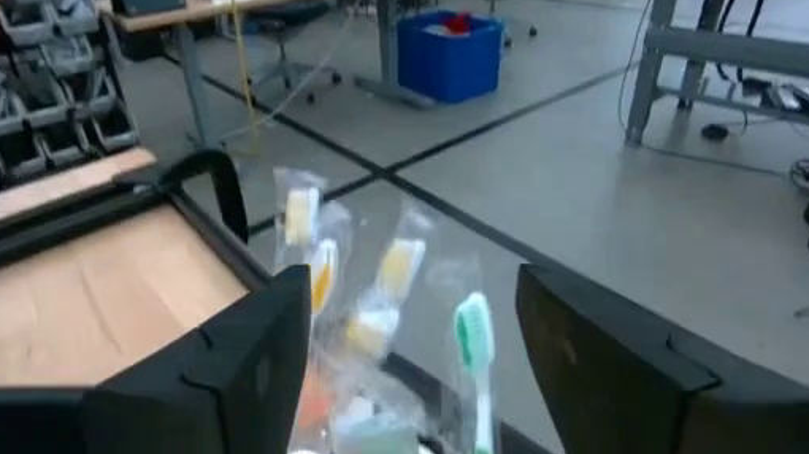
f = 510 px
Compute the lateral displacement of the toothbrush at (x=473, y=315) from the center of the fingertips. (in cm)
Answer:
right by 3.4 cm
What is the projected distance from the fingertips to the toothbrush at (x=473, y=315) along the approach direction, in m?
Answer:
0.083 m
